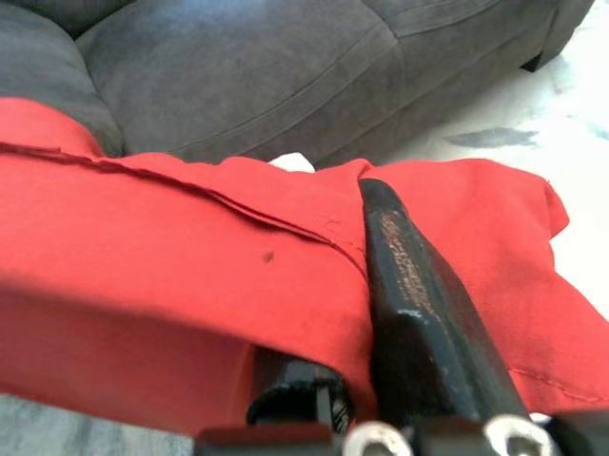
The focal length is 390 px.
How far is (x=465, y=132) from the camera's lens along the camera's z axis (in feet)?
3.442

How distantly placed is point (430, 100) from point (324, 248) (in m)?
0.816

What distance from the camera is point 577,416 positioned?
53 mm

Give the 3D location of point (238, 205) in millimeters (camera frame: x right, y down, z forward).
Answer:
(-12, -3, 70)

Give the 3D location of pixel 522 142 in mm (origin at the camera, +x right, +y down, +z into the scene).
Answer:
(566, -202, 988)

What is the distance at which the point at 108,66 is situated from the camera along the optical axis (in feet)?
2.275

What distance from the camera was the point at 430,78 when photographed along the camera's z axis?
73.2 centimetres

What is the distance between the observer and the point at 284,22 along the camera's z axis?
0.668 meters

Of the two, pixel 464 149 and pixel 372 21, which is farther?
pixel 464 149

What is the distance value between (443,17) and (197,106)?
466 millimetres

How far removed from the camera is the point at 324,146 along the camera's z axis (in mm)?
691

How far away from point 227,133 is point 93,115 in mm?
182

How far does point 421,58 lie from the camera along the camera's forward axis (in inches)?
27.32

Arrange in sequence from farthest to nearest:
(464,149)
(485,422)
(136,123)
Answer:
(464,149) → (136,123) → (485,422)

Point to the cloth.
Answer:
(170, 229)

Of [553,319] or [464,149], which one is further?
[464,149]

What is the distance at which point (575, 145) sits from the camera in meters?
0.948
